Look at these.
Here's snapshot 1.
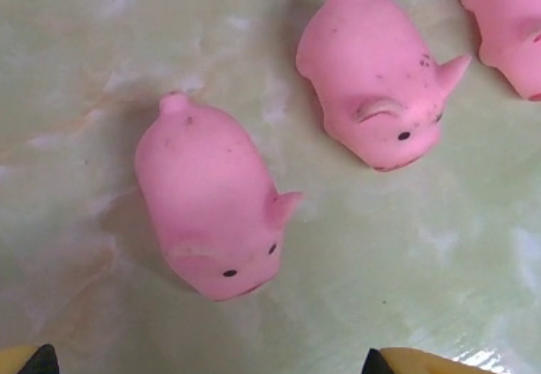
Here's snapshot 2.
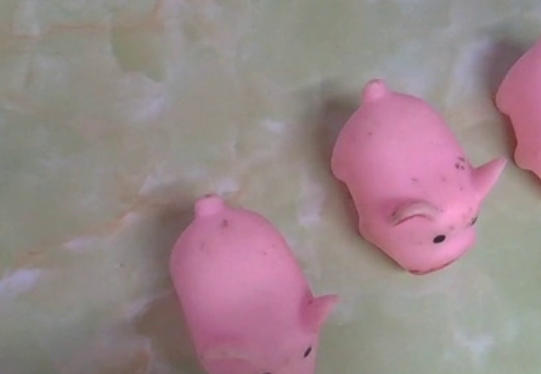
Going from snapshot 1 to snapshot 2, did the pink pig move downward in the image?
Yes

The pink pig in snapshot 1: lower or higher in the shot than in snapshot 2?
Higher

